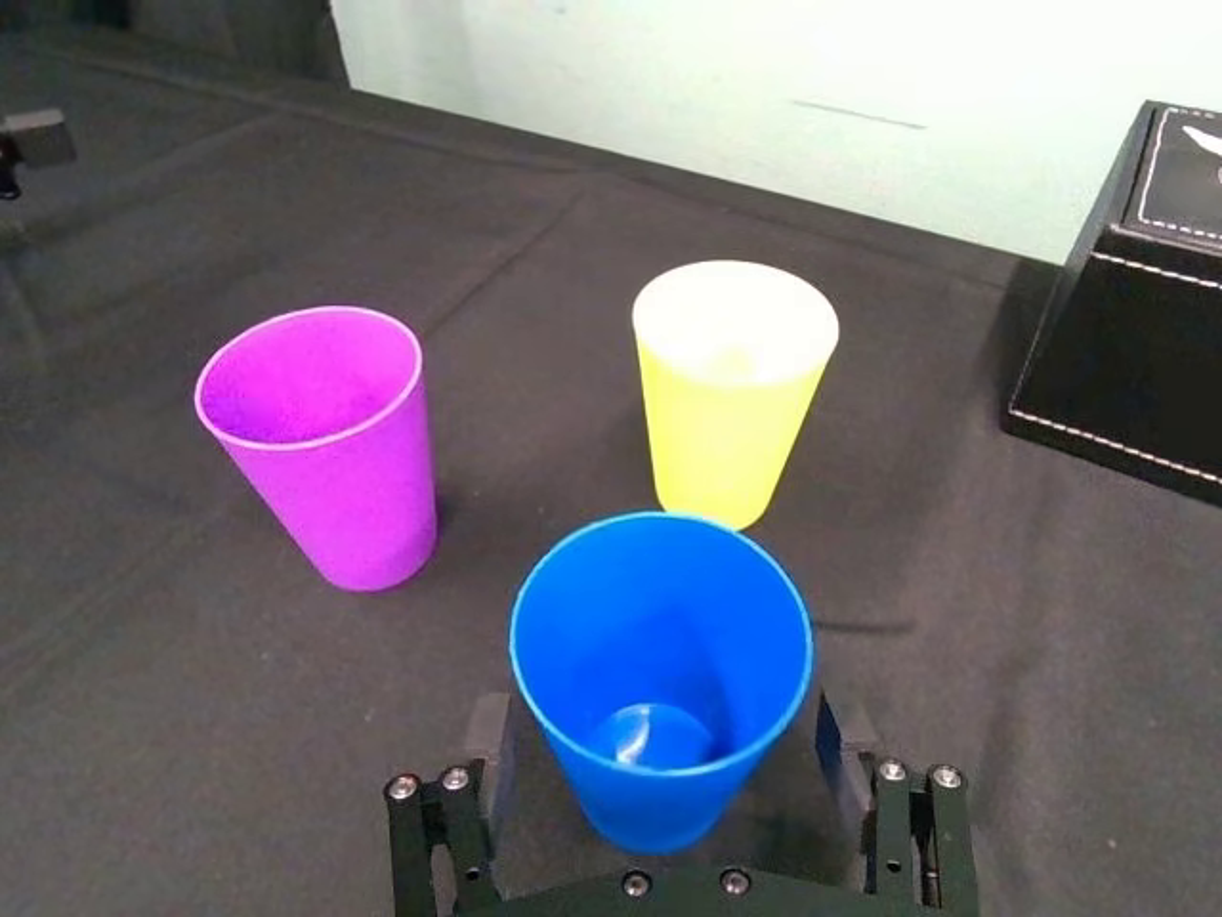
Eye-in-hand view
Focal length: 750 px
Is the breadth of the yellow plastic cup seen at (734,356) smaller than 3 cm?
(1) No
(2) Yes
(1) No
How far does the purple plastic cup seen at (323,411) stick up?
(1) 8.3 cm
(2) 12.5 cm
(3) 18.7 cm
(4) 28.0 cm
(1) 8.3 cm
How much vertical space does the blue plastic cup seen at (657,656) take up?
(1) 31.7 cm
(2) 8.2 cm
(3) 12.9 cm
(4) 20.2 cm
(2) 8.2 cm
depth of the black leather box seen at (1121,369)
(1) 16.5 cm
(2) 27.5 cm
(2) 27.5 cm
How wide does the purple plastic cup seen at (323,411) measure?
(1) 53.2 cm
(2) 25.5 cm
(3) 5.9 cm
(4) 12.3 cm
(3) 5.9 cm
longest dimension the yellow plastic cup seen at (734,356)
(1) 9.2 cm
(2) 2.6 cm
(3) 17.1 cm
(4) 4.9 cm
(1) 9.2 cm
